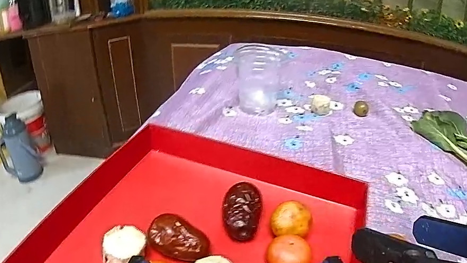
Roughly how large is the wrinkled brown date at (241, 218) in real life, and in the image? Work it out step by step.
Actual size ≈ 5.0 cm
Edges: (241, 182), (241, 241)
Size in pixels = 241 − 182 = 59 px
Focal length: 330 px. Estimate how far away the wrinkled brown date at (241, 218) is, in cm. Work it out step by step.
Distance = focal length × actual size ÷ size in pixels = 330 × 5.0 ÷ 59 = 28.0 cm
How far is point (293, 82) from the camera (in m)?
0.538
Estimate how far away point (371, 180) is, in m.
0.340
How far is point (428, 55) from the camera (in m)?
1.172
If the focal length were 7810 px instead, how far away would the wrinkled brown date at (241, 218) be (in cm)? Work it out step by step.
Distance = focal length × actual size ÷ size in pixels = 7810 × 5.0 ÷ 59 = 661.9 cm
